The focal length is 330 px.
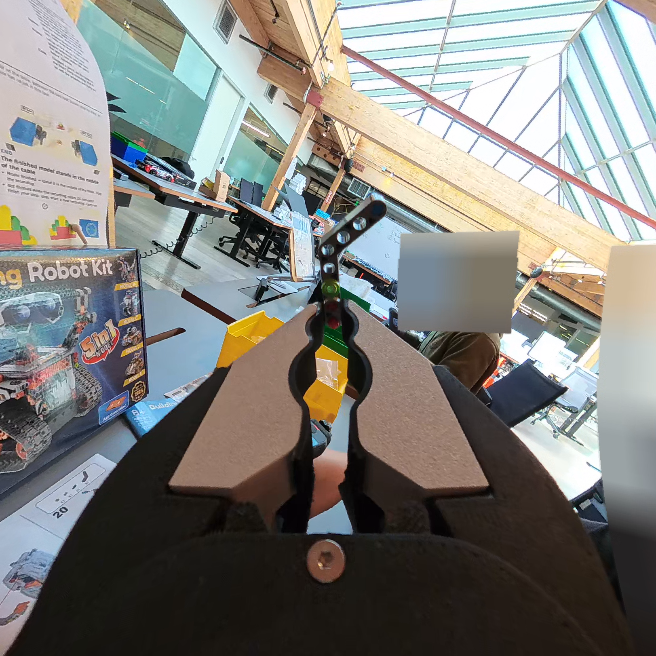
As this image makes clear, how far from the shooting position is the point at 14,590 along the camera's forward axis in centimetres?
26.7

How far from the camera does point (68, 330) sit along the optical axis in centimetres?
36.1

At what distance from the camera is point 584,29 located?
15.700 ft

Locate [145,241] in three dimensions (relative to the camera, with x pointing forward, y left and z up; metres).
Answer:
(3.469, 1.891, 0.900)

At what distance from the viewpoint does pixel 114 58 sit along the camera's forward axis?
392.9 cm

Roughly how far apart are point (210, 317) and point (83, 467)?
57.2 centimetres

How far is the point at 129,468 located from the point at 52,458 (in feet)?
1.328

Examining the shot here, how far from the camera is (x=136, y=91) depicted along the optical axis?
4.340 meters

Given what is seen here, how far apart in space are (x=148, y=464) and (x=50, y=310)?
0.366 m

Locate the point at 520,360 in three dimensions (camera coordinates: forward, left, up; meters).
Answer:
(4.135, -2.504, -0.431)

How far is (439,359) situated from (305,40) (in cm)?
560.1

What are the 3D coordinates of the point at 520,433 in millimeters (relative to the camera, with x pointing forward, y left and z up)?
(4148, -2524, -1376)

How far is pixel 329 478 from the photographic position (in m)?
0.393

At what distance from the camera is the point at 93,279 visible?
15.25 inches

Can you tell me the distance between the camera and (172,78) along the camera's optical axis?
4.724 meters

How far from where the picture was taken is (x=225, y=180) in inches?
125.80

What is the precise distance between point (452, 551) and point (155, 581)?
4.5cm

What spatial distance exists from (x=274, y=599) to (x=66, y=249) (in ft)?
1.387
